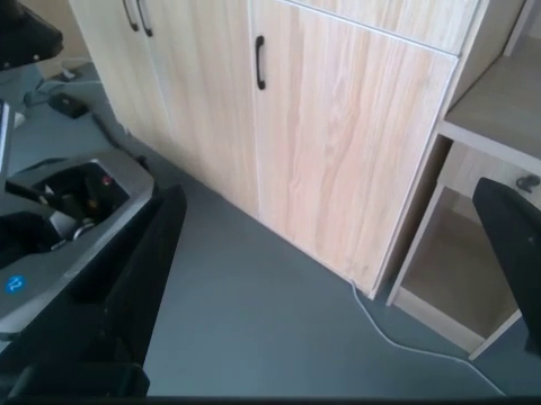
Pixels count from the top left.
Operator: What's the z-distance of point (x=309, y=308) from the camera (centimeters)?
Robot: Approx. 110.7 cm
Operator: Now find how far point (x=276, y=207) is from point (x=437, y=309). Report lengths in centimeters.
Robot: Approx. 54.2 cm
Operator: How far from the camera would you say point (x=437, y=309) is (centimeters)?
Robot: Approx. 98.5 cm
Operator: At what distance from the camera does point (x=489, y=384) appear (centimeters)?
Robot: Approx. 95.5 cm
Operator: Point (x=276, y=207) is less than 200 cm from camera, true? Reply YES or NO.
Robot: YES
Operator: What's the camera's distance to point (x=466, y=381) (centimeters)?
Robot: Approx. 96.6 cm
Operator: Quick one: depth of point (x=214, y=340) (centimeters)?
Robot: Approx. 105.8 cm
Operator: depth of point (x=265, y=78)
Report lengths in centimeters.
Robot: Approx. 84.7 cm
